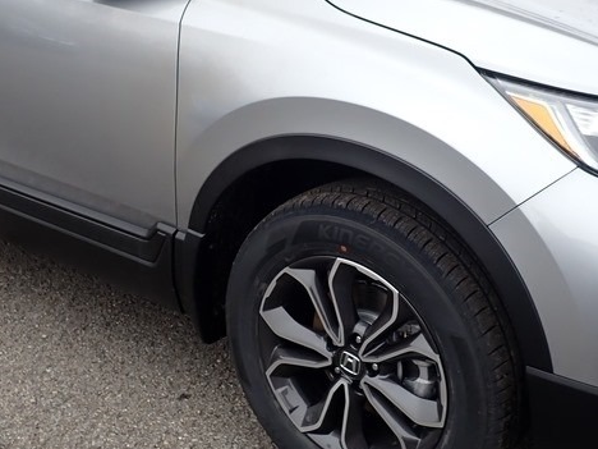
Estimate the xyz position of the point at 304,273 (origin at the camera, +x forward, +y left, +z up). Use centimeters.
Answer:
(237, -1, -11)

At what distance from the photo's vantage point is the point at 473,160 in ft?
6.62

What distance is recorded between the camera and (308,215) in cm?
232

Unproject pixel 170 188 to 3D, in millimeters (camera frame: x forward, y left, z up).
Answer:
(2601, 337, 96)

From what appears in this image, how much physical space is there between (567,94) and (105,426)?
5.23ft

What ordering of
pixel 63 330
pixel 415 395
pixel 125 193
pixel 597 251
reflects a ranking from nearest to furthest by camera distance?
pixel 597 251, pixel 415 395, pixel 125 193, pixel 63 330

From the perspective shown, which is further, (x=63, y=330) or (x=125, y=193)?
(x=63, y=330)

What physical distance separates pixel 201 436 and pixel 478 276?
105cm

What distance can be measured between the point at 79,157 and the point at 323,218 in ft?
2.83

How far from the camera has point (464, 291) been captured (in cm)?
209

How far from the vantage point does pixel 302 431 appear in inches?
99.7

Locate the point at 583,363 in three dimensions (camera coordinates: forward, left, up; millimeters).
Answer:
(1998, -573, -279)

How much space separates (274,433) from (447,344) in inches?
26.0

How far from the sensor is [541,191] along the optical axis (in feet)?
6.42

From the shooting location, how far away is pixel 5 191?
9.89ft

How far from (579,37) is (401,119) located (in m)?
0.45

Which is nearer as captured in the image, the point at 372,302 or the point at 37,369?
the point at 372,302

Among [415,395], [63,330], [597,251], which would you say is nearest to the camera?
[597,251]

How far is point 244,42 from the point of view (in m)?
2.37

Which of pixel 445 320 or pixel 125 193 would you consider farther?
pixel 125 193

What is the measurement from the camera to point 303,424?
8.32 ft

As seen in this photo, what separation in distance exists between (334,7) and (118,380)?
1.38 meters

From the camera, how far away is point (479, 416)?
85.0 inches
